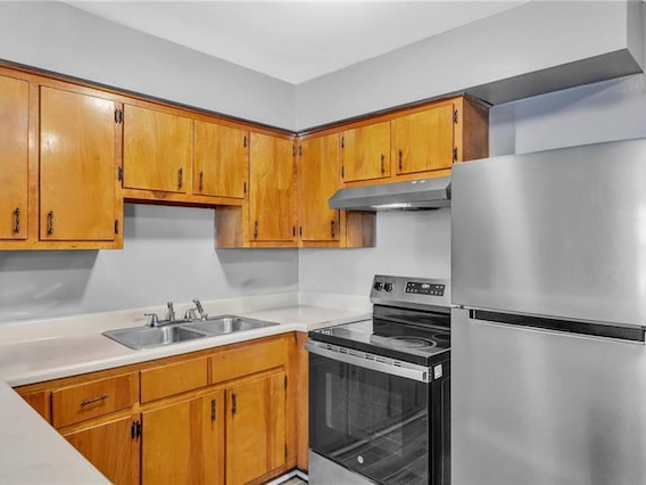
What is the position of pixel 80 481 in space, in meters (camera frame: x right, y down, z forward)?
(-0.39, 0.38, 0.72)

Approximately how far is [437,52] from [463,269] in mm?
1187

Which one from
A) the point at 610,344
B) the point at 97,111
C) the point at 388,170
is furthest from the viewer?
the point at 388,170

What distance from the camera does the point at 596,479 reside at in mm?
1498

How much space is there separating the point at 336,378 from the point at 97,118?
176 centimetres

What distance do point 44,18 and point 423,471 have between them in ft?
8.46

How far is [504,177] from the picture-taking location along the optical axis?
68.3 inches

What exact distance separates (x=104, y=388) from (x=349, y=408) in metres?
1.16

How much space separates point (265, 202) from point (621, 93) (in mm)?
1967

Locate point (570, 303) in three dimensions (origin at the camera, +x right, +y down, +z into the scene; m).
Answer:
(0.84, 0.21, 1.55)

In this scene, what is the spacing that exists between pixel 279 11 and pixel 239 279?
1686 mm

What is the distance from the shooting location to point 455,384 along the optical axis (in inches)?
74.3

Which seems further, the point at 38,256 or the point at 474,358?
the point at 38,256

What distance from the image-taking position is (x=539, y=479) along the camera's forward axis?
1.62 meters

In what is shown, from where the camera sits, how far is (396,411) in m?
2.09

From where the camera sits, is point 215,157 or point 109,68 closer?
point 109,68

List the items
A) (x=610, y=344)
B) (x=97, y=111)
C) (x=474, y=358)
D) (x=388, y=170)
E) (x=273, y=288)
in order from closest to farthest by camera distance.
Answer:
(x=610, y=344), (x=474, y=358), (x=97, y=111), (x=388, y=170), (x=273, y=288)

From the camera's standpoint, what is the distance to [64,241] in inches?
81.8

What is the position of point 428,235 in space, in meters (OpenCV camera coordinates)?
(0.63, -0.04, 2.74)

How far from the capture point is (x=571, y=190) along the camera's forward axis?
1558 millimetres

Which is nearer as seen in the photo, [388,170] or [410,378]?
[410,378]

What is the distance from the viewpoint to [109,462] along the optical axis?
6.06 ft

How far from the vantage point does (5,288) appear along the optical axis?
2.11m
